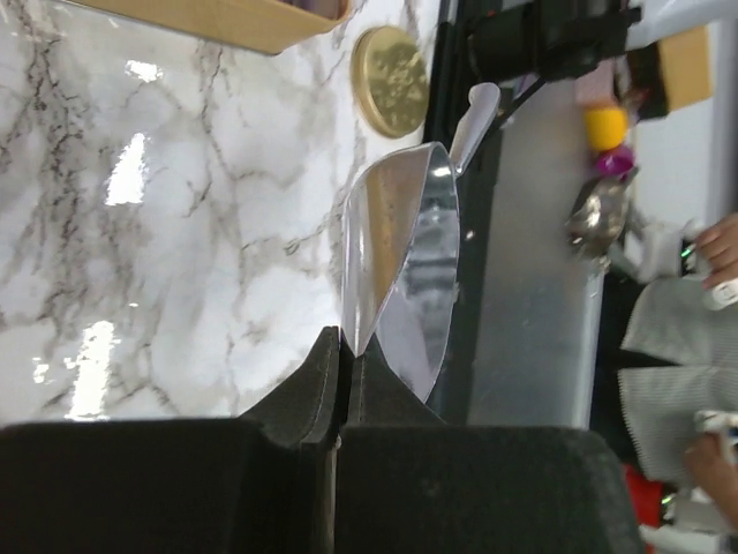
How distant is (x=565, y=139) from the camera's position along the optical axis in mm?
672

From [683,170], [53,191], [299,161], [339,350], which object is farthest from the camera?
[683,170]

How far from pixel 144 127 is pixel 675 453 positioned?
0.915m

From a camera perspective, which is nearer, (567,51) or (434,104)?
(567,51)

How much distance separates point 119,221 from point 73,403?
0.088 metres

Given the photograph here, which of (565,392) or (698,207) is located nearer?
(565,392)

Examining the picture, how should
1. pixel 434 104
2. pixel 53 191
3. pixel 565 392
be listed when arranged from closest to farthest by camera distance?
1. pixel 53 191
2. pixel 434 104
3. pixel 565 392

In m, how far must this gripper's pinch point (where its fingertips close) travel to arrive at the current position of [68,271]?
0.145

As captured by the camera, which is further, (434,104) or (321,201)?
(434,104)

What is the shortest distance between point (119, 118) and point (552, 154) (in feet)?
1.882

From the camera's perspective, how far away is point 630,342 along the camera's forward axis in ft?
2.804

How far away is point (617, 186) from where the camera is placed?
28.79 inches

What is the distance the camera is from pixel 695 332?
0.794 m

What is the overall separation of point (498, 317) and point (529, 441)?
0.519 meters

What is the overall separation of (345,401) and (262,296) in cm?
20.6

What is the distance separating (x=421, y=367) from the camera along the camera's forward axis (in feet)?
0.521

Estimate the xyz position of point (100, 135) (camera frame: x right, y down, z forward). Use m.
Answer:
(-0.128, -0.069, 0.211)

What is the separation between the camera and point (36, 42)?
0.628 ft

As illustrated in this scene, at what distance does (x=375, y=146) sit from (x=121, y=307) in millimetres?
222

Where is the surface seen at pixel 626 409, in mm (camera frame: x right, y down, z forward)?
(466, 231, 818)

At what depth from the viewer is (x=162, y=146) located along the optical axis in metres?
0.233

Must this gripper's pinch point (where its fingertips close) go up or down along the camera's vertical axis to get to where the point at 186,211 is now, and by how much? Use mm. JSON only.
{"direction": "up", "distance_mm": 57}

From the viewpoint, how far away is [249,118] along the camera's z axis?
0.891ft

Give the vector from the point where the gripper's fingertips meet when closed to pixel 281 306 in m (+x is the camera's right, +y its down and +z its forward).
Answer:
(-0.053, -0.003, 0.147)

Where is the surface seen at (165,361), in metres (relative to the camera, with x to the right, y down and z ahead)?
(-0.111, 0.042, 0.240)

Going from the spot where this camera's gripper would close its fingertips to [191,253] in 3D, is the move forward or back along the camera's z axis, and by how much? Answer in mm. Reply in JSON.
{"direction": "forward", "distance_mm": 99}

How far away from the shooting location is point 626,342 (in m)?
0.858
